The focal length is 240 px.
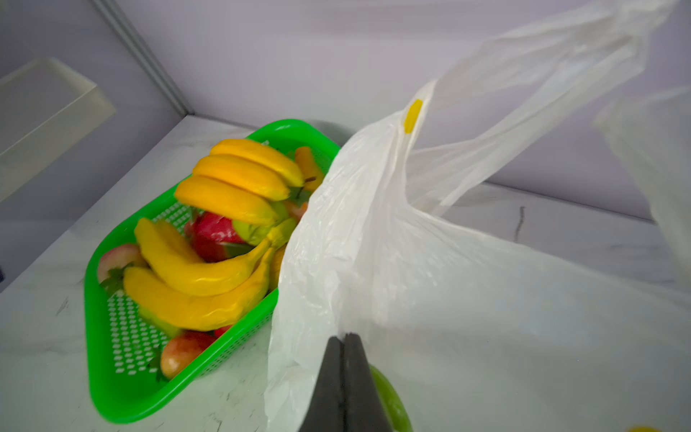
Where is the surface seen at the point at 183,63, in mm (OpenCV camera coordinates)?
(-373, -319, 570)

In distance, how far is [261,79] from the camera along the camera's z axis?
1.587ft

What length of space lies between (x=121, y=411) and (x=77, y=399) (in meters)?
0.207

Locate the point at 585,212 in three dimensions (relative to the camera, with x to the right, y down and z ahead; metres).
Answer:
(0.344, 0.005, 0.340)

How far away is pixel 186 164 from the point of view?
1.890ft

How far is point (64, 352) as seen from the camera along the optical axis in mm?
381

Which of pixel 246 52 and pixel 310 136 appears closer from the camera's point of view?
pixel 310 136

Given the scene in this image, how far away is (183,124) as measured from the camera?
2.205 ft

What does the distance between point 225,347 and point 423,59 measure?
392 millimetres

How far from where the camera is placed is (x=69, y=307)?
42.5cm

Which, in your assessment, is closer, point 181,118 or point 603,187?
point 603,187

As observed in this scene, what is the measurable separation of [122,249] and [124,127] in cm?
45.1

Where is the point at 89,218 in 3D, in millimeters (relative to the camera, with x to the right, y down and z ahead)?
(-569, 20, 546)

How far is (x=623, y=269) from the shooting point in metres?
0.295

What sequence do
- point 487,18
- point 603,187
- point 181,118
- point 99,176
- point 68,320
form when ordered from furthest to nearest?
1. point 181,118
2. point 99,176
3. point 68,320
4. point 603,187
5. point 487,18

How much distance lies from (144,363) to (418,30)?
50.2 cm

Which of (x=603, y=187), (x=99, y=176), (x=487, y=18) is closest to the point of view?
(x=487, y=18)

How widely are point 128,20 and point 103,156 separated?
0.972 feet

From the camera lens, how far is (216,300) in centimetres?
26.8

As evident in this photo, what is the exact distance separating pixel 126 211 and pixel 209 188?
1.338ft

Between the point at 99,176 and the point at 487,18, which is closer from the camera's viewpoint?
the point at 487,18

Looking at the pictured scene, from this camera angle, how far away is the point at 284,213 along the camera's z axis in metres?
0.303

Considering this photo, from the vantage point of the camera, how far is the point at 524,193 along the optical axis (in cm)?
37.3
